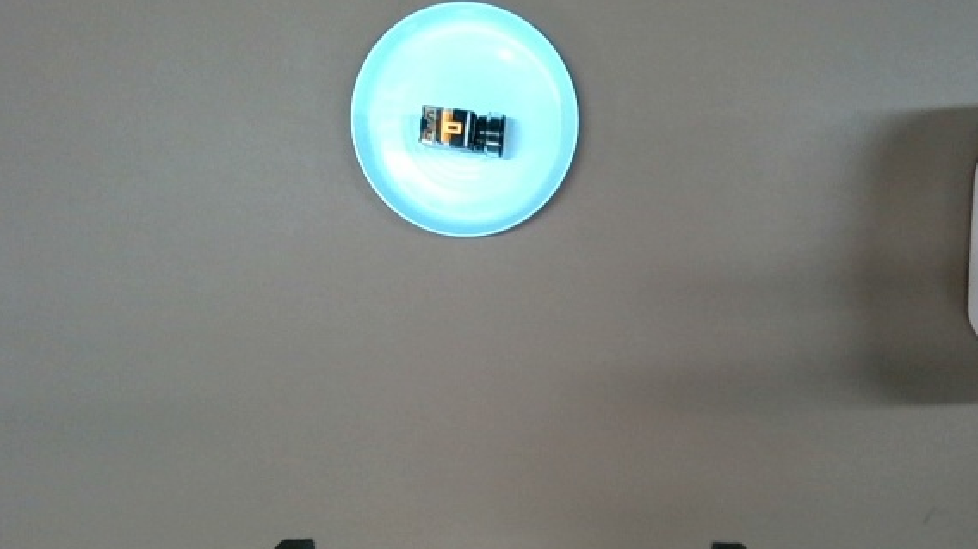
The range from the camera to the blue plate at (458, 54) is 0.542 m.
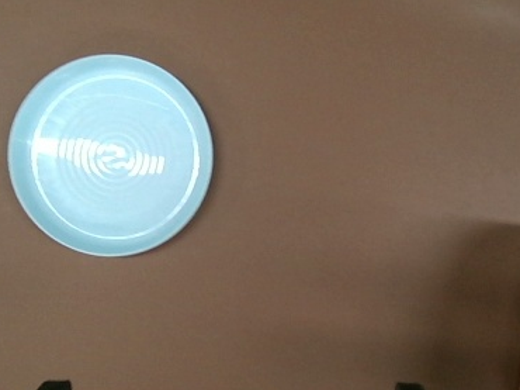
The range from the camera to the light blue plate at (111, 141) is 0.512 m.
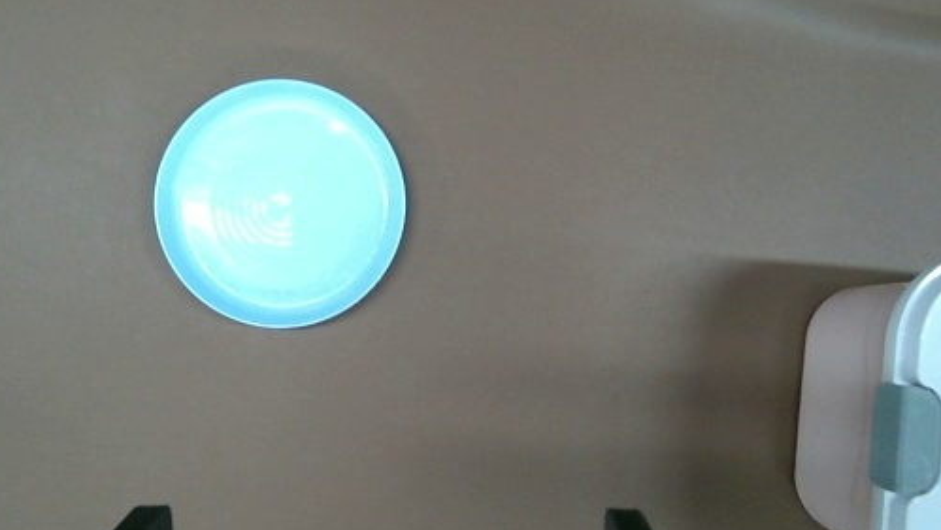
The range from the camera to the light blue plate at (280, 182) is 0.555 m.
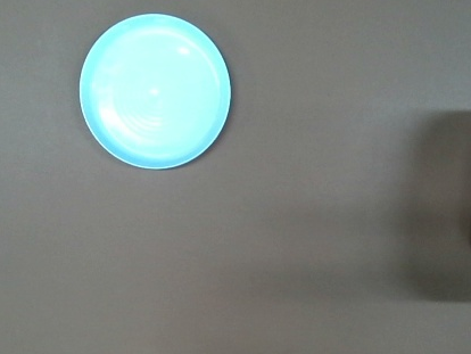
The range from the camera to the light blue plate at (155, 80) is 0.549 m.
